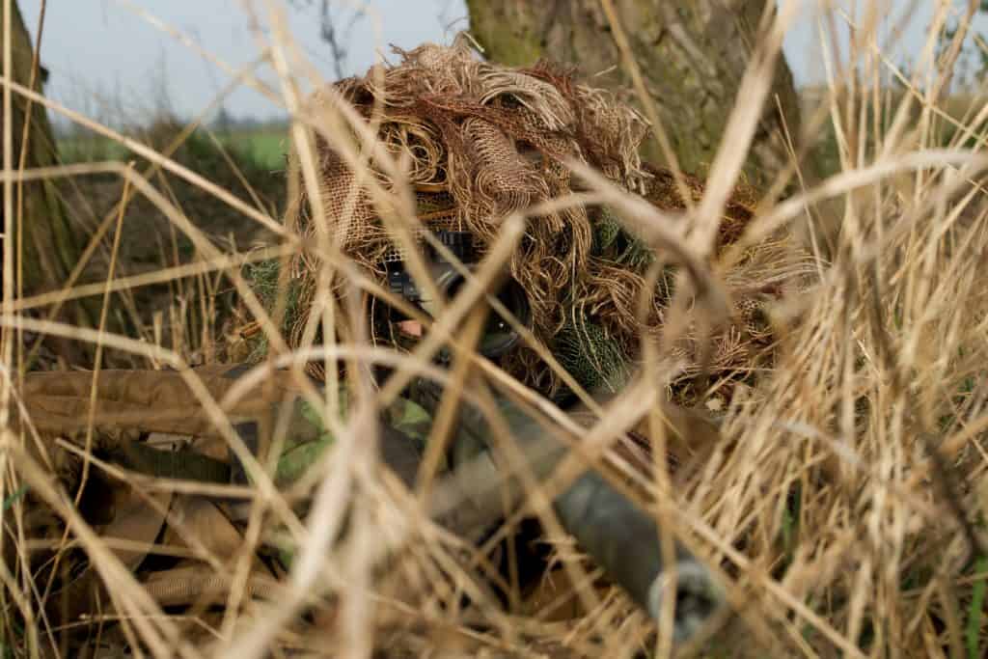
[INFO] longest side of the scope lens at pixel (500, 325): 57 mm
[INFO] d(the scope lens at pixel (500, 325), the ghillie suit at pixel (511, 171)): 118 mm
